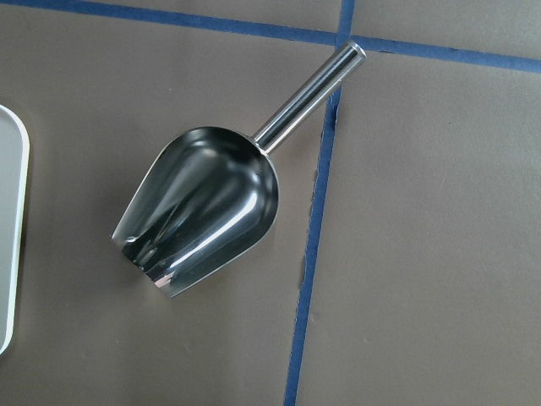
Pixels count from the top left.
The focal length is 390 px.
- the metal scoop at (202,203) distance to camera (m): 0.297
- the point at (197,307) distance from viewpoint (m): 0.334
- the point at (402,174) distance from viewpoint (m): 0.321
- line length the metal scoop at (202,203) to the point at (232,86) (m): 0.100
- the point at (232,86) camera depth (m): 0.319
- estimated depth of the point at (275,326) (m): 0.334
